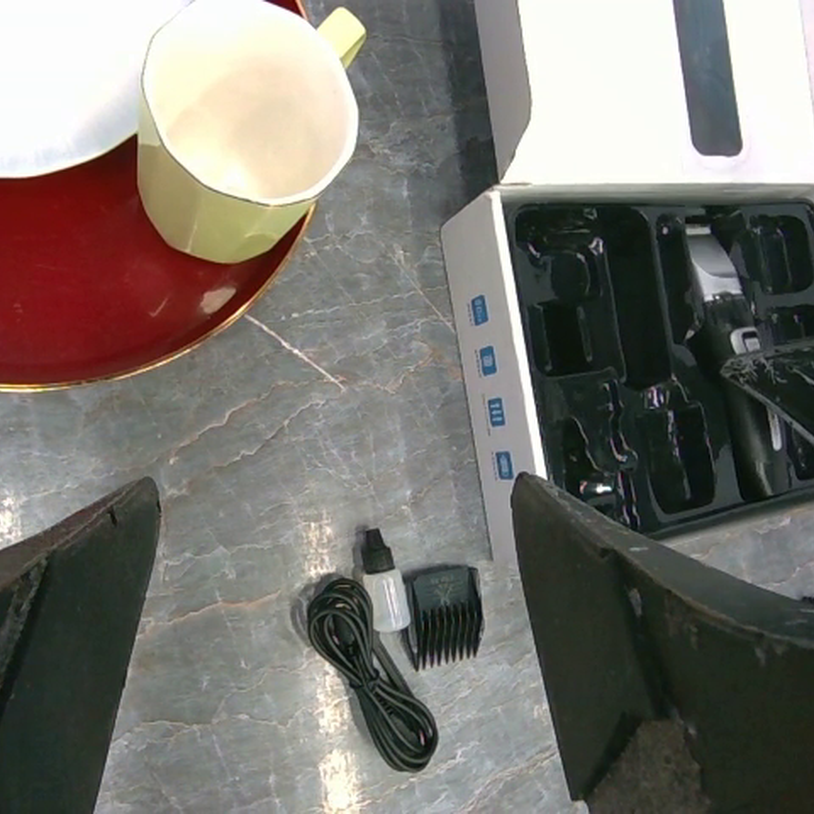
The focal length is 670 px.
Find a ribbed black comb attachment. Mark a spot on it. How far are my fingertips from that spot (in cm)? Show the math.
Where the fingertips would meet: at (334, 492), depth: about 14.9 cm
Ribbed black comb attachment: at (443, 616), depth: about 36.9 cm
Forward = object depth - fingertip depth = 36.9 - 14.9 = 22.0 cm
Right of the fingertips: about 5.8 cm
Down from the fingertips: about 9.6 cm
Total distance = sqrt(forward^2 + right^2 + down^2) = sqrt(22.0^2 + 5.8^2 + 9.6^2) = 24.7 cm
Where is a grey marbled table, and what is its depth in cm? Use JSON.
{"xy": [233, 441], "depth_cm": 35.3}
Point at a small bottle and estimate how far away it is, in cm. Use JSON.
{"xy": [382, 585], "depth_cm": 35.5}
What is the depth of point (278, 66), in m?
0.267
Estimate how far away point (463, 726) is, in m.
0.381
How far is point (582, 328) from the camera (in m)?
0.401
